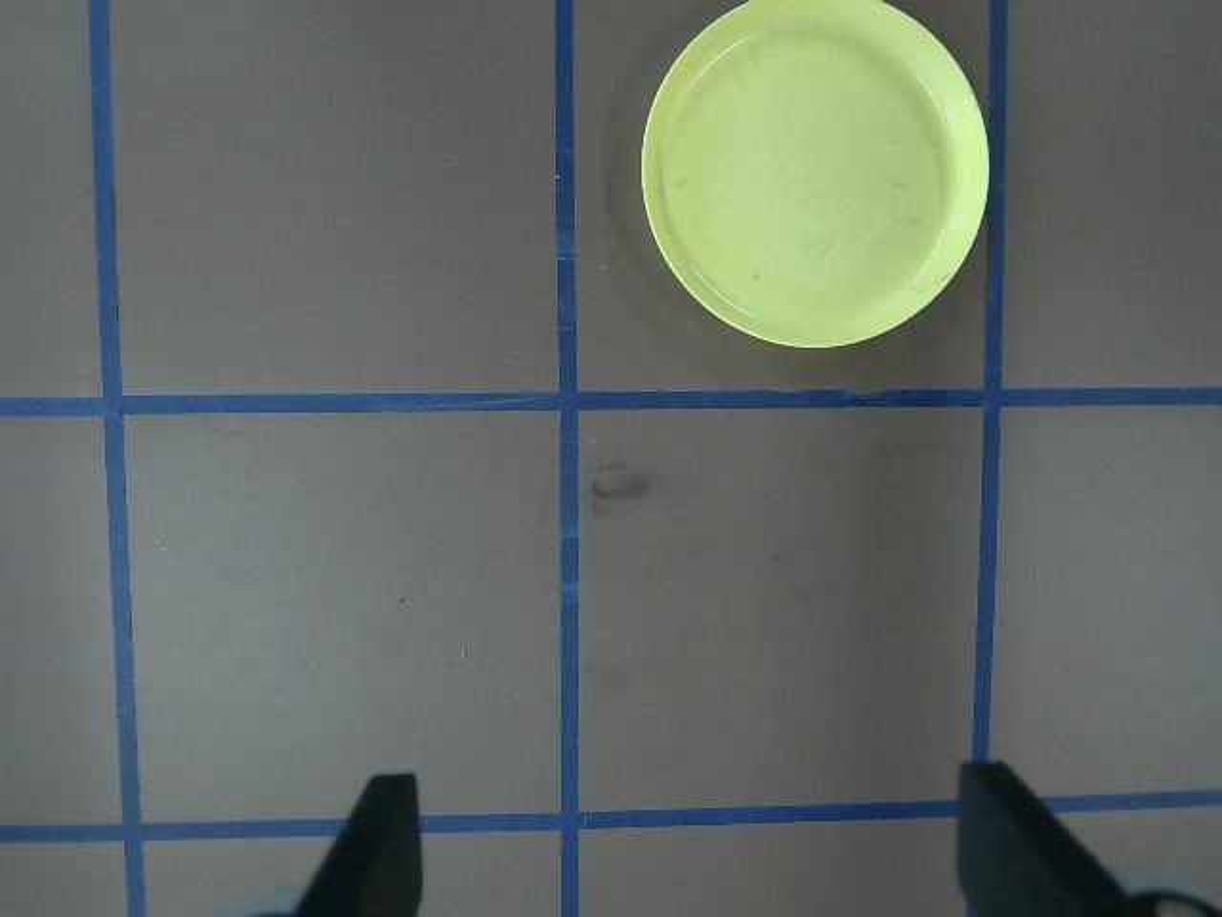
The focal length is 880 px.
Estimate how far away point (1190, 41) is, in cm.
48.7
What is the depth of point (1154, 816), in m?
0.526
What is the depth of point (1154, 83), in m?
0.488
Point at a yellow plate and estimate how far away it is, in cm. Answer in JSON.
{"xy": [816, 148], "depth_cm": 47.9}
